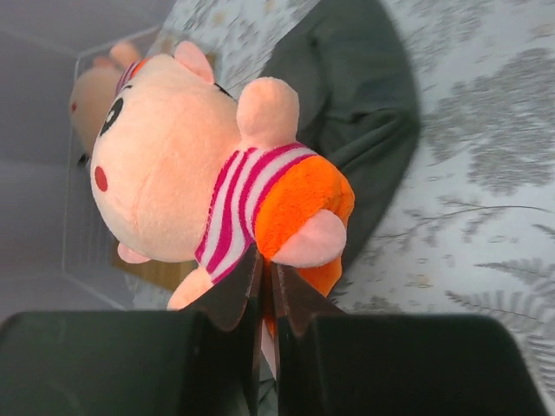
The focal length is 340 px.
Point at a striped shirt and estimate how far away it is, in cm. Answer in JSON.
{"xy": [249, 173], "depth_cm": 14.3}
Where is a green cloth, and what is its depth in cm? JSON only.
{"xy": [342, 58], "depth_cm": 29.4}
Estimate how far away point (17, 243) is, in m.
0.486
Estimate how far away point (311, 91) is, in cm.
30.5
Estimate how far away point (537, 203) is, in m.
0.214
